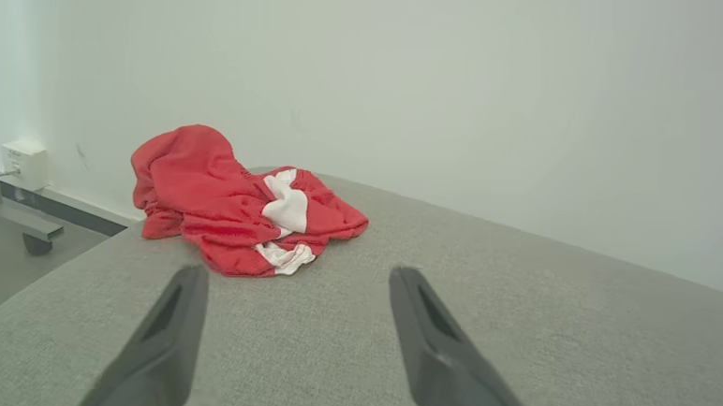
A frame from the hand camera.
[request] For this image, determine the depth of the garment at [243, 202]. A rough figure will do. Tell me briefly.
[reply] Estimated at 38 cm.
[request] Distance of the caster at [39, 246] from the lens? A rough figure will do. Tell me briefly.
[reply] Roughly 82 cm from the viewpoint.
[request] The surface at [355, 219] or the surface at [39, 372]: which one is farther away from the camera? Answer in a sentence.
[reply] The surface at [355, 219] is further away.
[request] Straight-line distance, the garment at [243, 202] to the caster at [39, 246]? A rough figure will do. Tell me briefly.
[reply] Around 70 cm.
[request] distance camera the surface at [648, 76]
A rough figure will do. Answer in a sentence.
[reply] I'd say 67 cm.
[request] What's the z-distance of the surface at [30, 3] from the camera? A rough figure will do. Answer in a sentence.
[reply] It's about 83 cm away.
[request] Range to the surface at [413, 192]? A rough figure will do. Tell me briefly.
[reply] Approximately 77 cm.
